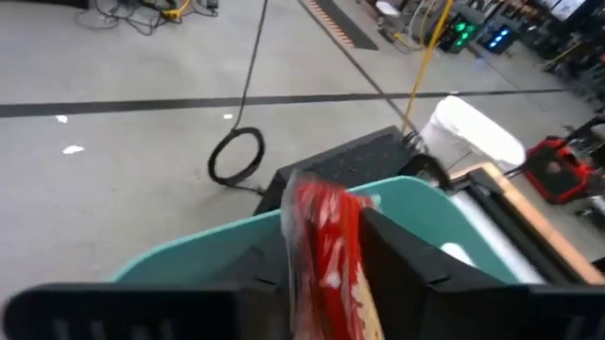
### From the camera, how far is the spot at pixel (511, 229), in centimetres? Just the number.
47.9

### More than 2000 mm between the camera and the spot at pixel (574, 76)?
yes

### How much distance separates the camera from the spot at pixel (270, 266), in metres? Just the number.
0.066

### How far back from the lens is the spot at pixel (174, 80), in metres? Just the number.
1.632

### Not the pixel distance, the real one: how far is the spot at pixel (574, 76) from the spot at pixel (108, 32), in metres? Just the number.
6.039

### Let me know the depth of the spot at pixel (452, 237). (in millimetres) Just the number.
263

